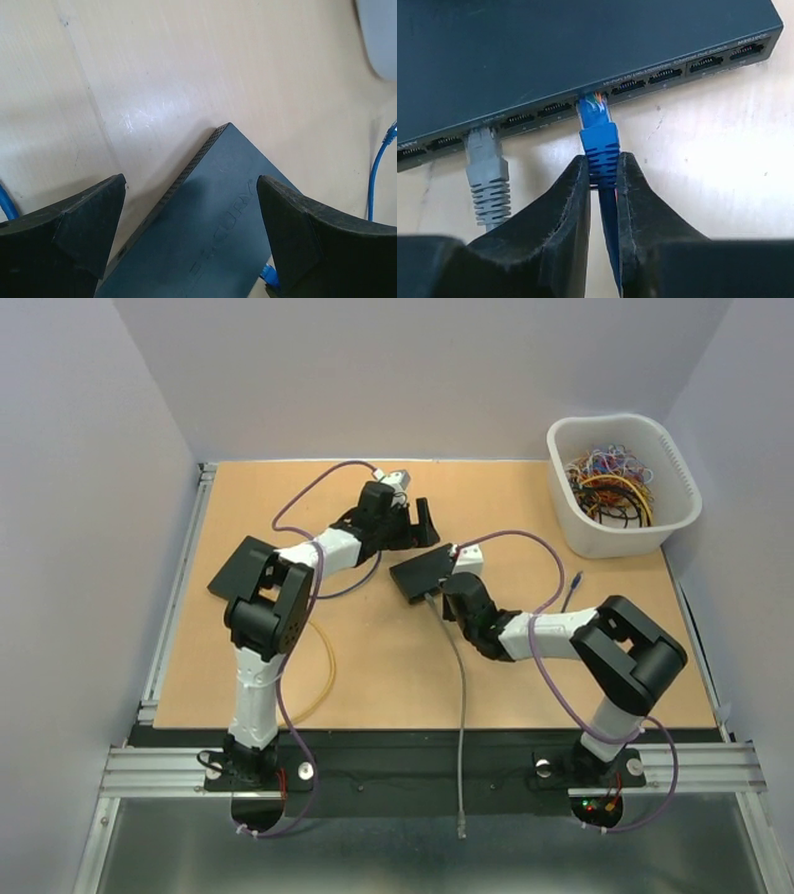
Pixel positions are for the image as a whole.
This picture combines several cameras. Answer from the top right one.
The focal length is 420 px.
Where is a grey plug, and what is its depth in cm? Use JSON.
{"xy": [487, 172], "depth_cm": 15.5}
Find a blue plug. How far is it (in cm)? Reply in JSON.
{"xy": [598, 133], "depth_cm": 15.1}
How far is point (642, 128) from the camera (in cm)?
18.7
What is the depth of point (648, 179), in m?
0.18
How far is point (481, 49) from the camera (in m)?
0.16
